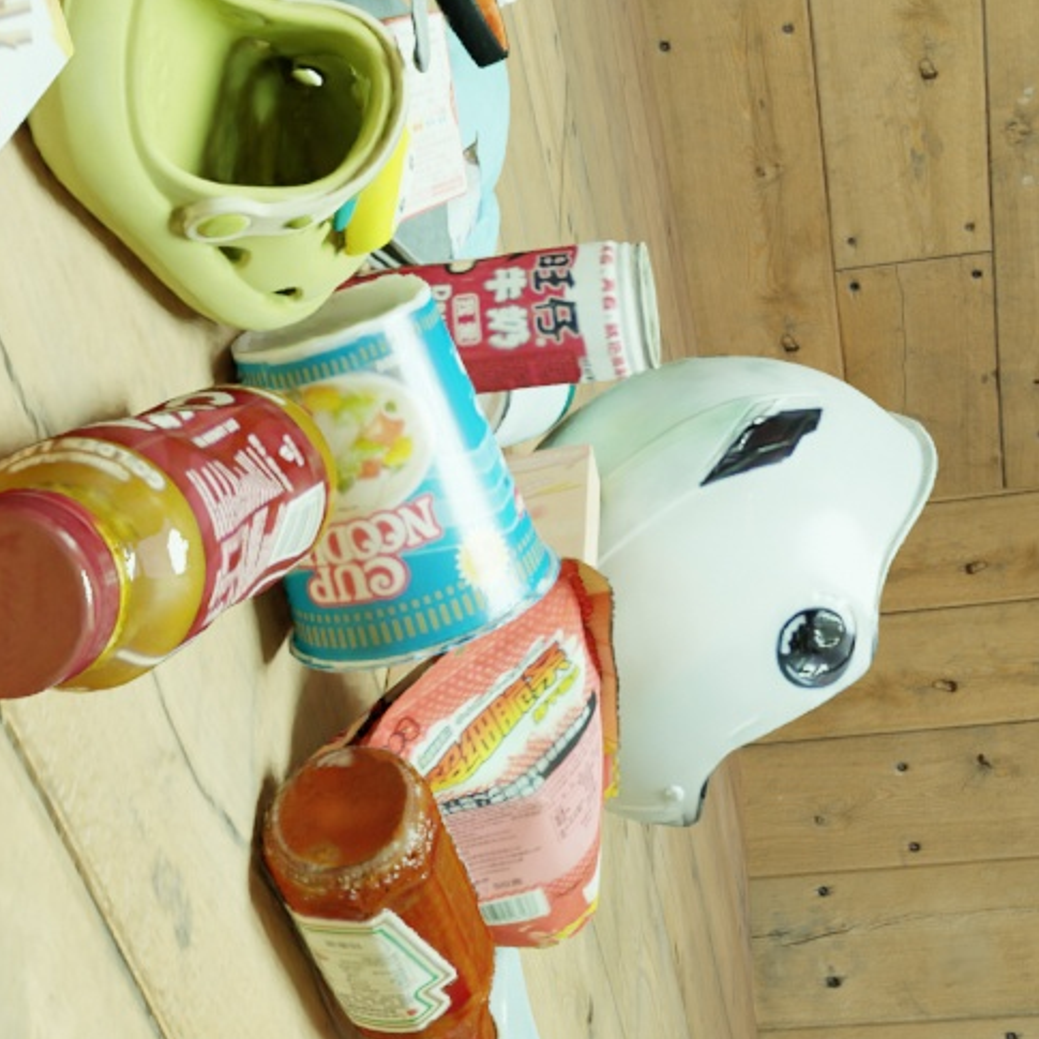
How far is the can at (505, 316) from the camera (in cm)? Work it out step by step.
Edges: (348, 285), (649, 250)
Real size: about 11.7 cm
Size in the image = sqrt((649 - 348)^2 + (285 - 250)^2) = 303 px
Focal length: about 1970 px
Depth = focal length * real size / size in the image = 1970 * 11.7 / 303 = 76.1 cm
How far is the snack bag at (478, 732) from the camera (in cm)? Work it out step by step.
Edges: (411, 669), (594, 909)
Real size: about 11.6 cm
Size in the image = sqrt((594 - 411)^2 + (909 - 669)^2) = 302 px
Depth = focal length * real size / size in the image = 1970 * 11.6 / 302 = 75.7 cm
